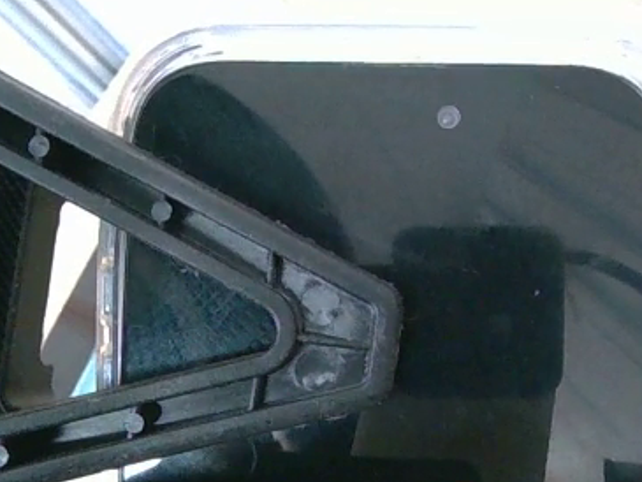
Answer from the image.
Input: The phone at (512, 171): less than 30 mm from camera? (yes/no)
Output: no
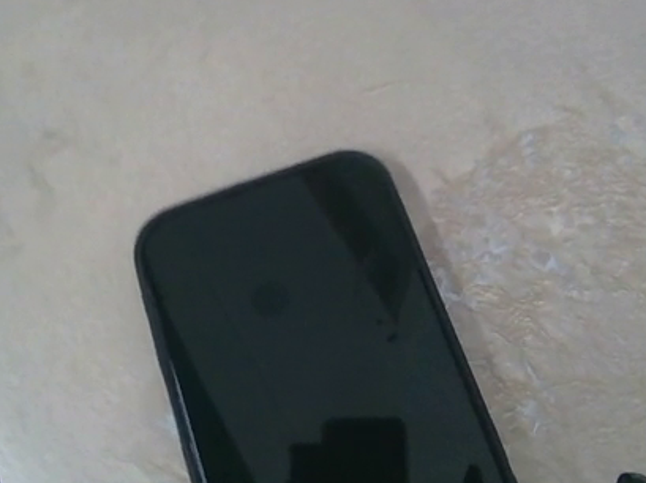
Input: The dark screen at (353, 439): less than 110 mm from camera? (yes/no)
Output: no
